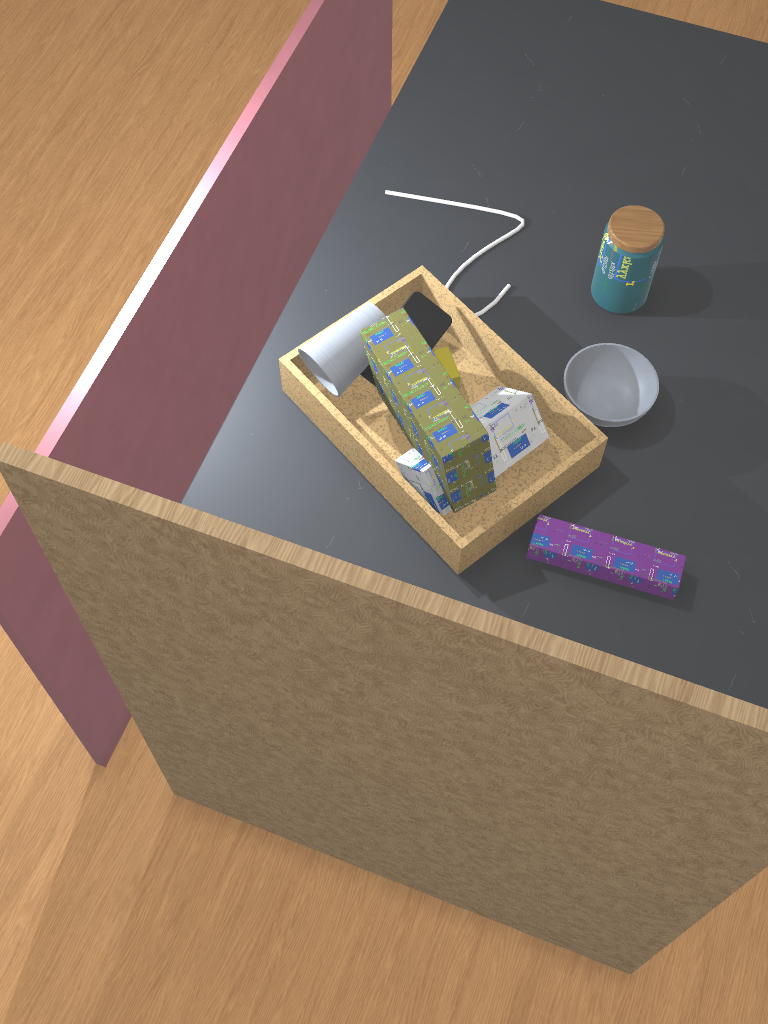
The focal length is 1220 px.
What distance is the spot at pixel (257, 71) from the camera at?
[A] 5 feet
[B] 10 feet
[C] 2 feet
[B]
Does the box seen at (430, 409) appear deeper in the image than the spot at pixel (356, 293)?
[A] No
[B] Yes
[A]
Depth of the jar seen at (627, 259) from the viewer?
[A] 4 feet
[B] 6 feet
[B]
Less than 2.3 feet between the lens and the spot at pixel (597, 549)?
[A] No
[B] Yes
[A]
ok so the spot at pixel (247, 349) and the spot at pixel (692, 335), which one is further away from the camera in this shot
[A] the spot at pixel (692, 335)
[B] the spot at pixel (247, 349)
[B]
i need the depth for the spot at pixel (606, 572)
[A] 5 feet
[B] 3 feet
[A]
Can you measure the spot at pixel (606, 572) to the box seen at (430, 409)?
1 foot.
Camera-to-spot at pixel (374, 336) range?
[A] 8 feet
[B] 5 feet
[B]
